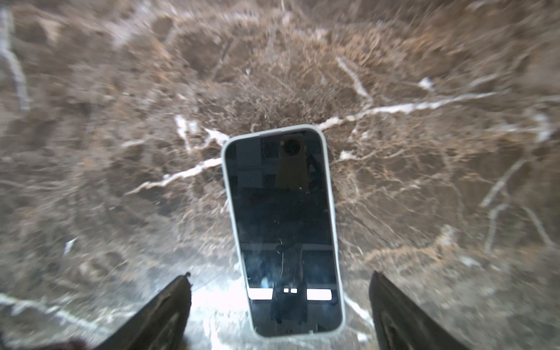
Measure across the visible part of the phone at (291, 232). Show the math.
Real size ≈ 7.6 cm
Edge pixels: (234, 239), (336, 227)
Size in the image = √((336 - 234)² + (239 - 227)²) = 103 px
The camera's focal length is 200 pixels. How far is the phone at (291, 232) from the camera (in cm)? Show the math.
Depth = focal length · real size / size in the image = 200 · 7.6 / 103 = 14.8 cm
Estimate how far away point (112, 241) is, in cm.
16.1
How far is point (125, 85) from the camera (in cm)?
14.7
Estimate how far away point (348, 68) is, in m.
0.139
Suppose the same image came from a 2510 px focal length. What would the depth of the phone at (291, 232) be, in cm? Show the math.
Depth = focal length · real size / size in the image = 2510 · 7.6 / 103 = 185.2 cm
